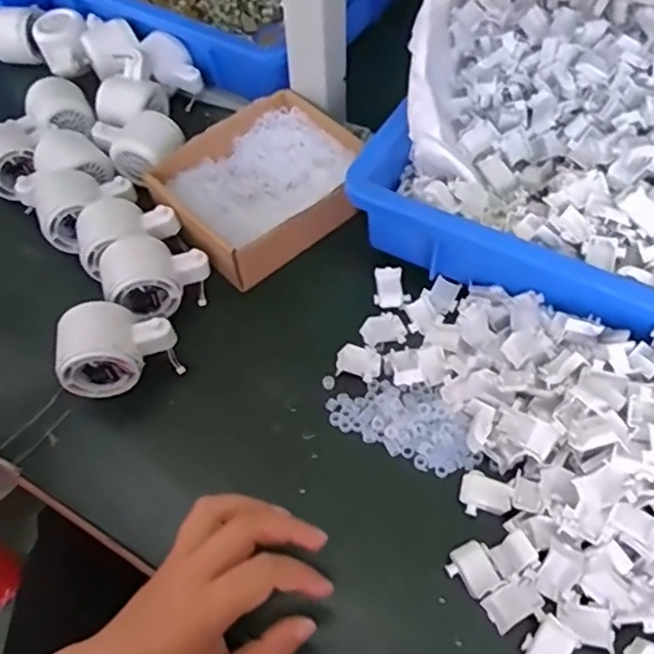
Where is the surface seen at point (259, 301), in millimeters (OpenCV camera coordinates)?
(-57, -22, 524)

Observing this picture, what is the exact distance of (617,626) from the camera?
37.0 centimetres

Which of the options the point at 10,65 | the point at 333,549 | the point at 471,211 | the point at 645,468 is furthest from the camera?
the point at 10,65

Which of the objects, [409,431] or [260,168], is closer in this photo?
[409,431]

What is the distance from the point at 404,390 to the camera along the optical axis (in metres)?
0.461

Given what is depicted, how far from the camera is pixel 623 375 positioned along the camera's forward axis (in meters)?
0.401

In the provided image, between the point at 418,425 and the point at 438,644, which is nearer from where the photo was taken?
the point at 438,644

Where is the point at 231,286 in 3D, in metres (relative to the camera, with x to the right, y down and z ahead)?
(-0.081, -0.034, 0.526)

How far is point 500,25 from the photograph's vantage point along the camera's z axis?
1.796 feet

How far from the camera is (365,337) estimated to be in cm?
48.9

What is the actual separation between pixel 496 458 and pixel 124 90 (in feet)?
1.600

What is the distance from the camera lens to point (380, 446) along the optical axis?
44.3 cm

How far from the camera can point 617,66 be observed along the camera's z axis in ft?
1.631

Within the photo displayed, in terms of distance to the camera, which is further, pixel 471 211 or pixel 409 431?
pixel 471 211

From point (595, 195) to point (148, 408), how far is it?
376 millimetres

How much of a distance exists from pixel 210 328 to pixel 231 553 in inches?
8.55

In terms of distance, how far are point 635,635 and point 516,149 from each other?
374mm

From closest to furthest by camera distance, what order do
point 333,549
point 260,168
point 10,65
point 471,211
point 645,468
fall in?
point 645,468
point 333,549
point 471,211
point 260,168
point 10,65

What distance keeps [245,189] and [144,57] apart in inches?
6.77

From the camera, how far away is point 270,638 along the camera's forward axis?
1.088 ft

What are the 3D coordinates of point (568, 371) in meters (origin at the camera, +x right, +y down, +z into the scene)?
(0.162, 0.030, 0.415)

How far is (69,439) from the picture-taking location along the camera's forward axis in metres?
0.455

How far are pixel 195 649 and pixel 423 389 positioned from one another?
0.768 ft
